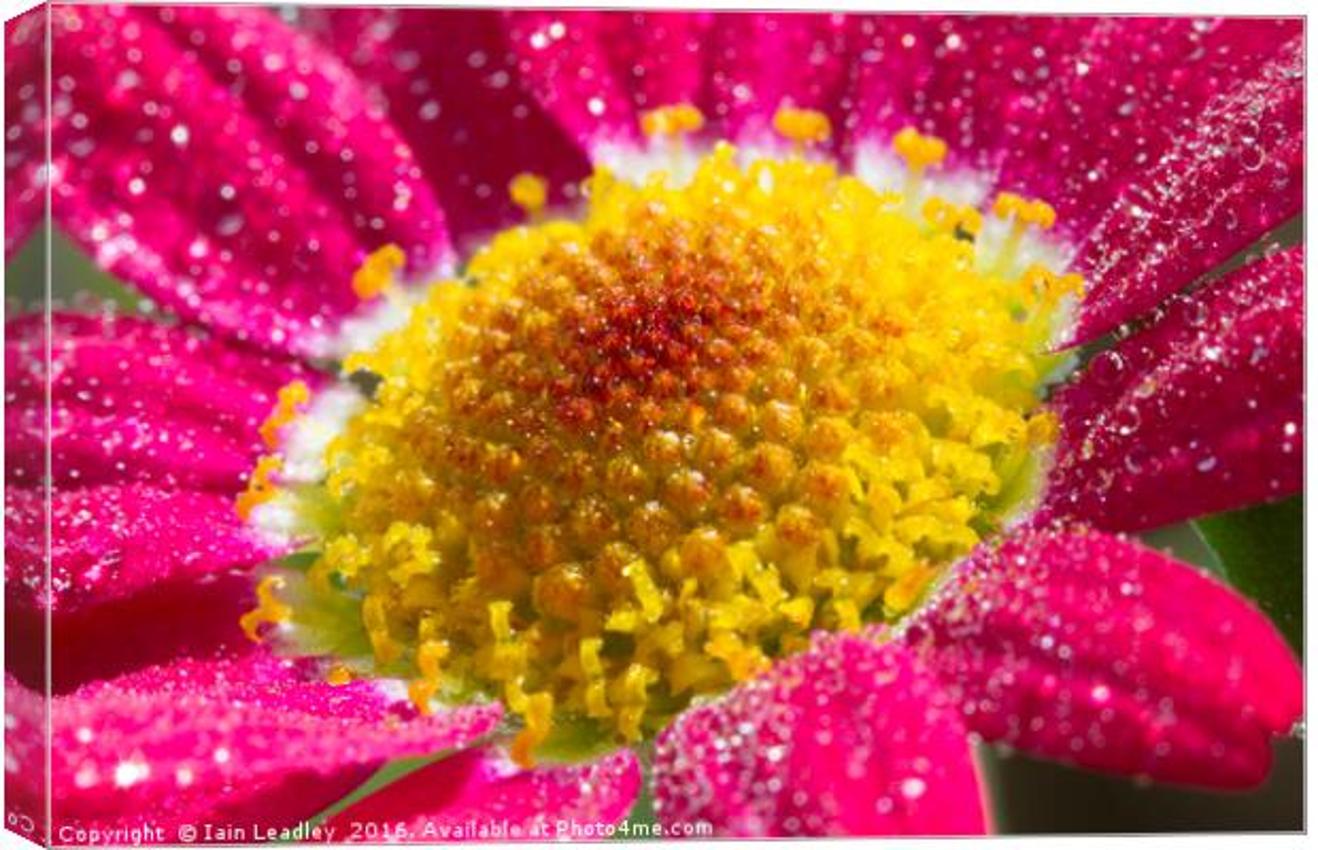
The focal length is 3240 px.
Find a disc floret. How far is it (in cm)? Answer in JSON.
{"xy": [677, 445], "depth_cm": 6.9}
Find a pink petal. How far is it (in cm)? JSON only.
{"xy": [1110, 659], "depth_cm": 6.3}
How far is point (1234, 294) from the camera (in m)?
0.068
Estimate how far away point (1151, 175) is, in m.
0.072
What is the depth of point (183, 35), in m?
0.077
